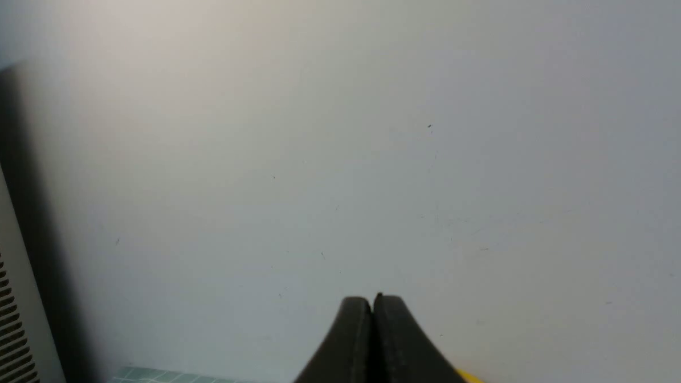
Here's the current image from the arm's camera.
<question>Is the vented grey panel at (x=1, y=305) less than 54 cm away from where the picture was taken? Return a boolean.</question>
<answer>False</answer>
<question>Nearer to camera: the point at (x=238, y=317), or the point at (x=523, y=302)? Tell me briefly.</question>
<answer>Going with the point at (x=523, y=302).</answer>
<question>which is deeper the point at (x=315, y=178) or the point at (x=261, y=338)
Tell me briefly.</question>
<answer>The point at (x=261, y=338) is further.</answer>
